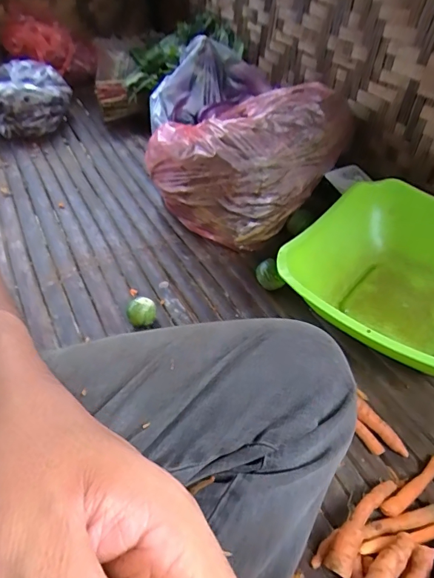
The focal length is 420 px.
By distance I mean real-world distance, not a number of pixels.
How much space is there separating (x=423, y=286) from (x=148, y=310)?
0.38 m

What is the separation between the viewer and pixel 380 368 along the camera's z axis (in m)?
0.50

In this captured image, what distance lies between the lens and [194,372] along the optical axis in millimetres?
309

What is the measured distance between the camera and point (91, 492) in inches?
4.69

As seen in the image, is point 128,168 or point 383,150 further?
point 128,168

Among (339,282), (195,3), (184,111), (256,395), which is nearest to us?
(256,395)

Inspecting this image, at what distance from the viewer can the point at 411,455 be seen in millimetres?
425

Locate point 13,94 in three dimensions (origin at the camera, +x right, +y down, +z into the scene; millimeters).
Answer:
(-467, -446, 957)

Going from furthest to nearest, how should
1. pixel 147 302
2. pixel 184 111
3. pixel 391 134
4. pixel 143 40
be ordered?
1. pixel 143 40
2. pixel 184 111
3. pixel 391 134
4. pixel 147 302

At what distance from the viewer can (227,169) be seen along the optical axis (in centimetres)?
58.7

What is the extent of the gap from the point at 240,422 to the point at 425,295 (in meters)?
0.40

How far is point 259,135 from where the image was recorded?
60.3 cm

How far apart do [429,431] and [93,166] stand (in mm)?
780

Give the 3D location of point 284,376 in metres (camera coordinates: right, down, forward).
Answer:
(0.049, 0.064, 0.304)

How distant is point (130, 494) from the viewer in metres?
0.12

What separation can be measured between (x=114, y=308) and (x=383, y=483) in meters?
0.39

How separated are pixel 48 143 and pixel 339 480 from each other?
3.019 feet

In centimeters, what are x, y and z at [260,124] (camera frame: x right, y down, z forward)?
(6.4, -23.8, 60.5)

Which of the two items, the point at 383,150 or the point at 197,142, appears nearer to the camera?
the point at 197,142

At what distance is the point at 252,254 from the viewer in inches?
25.51

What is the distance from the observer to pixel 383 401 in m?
0.47

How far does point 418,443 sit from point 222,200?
40.0 centimetres

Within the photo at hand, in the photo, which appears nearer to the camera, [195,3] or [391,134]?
[391,134]
